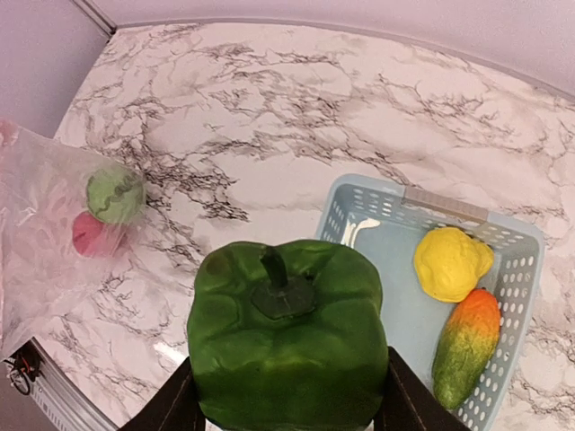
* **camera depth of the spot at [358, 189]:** 0.274 meters
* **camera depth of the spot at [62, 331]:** 0.431 meters
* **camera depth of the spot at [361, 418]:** 0.076 meters
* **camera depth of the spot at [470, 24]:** 0.314 meters
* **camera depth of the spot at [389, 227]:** 0.330 meters
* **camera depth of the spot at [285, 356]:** 0.074 meters
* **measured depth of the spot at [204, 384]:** 0.077 meters
